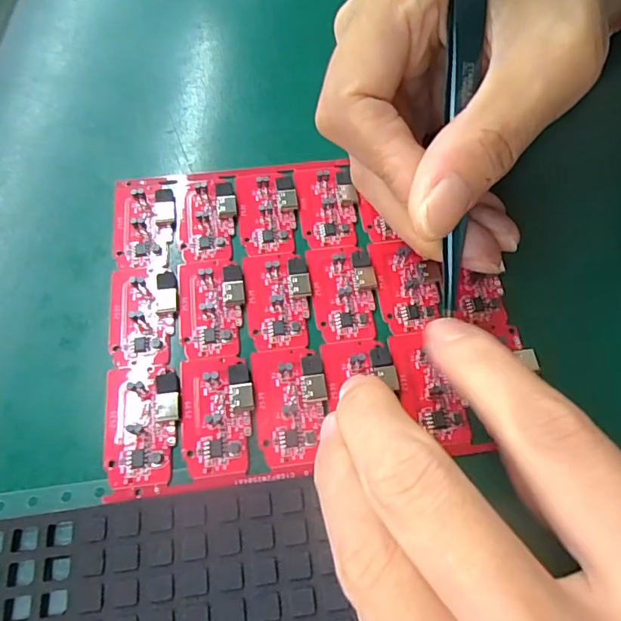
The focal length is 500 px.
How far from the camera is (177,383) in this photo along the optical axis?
0.499ft

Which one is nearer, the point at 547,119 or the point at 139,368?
the point at 547,119

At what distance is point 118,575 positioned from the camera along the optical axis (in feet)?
0.42

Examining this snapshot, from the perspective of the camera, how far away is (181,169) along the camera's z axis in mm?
191

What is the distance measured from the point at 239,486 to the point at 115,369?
0.05 m

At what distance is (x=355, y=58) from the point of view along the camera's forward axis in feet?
0.43

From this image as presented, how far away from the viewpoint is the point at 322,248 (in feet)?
0.58

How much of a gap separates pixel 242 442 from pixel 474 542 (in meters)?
0.08

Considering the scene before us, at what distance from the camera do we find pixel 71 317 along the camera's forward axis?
0.537ft

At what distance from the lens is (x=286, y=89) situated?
21.4 centimetres

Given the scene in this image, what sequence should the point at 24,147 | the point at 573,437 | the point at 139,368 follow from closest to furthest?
the point at 573,437
the point at 139,368
the point at 24,147

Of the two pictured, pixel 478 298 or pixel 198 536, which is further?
pixel 478 298

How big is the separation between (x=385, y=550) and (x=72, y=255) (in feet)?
0.47

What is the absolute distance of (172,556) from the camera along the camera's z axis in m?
0.13

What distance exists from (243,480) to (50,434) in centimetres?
6.0

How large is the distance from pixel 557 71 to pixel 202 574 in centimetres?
15.9

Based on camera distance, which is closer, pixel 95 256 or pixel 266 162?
pixel 95 256

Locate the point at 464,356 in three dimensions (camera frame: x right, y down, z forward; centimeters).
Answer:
(3.8, 1.1, 12.3)

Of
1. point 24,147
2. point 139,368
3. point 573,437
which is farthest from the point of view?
point 24,147

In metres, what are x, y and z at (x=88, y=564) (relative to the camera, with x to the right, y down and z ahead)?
(-0.058, 0.067, 0.131)

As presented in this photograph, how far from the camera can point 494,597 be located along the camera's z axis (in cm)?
7.8

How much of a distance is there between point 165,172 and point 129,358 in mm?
76

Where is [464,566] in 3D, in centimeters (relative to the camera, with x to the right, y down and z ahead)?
(2.5, 4.2, 8.2)
